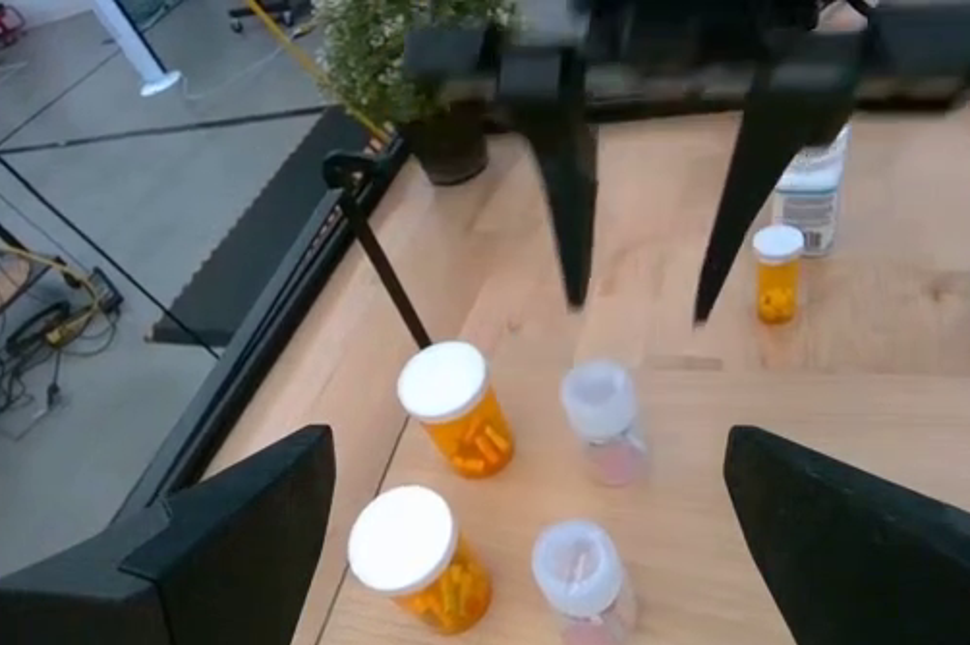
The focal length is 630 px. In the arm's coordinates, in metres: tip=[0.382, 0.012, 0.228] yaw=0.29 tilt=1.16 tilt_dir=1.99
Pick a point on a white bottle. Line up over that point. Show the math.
White bottle: pixel (806, 190)
Where the gripper would land: below the picture
Gap right in the picture ≈ 0.158 m
Gap up in the picture ≈ 0.278 m
Picture right, in the arm's axes = (cos(yaw), sin(yaw)) = (cos(0.29), sin(0.29)) = (0.958, 0.286)
Picture up, in the arm's axes = (-sin(yaw), cos(yaw)) = (-0.286, 0.958)
Move = gap right · picture right + gap up · picture up = 0.158 · (0.958, 0.286) + 0.278 · (-0.286, 0.958) = (0.072, 0.312) m
Target = tip + move = (0.382, 0.012) + (0.072, 0.312) = (0.454, 0.324) m
Distance to move = √(0.072² + 0.312²) = 0.320 m
Lined up before moving (within 0.02 m)? 0.320 ≥ 0.02, so no
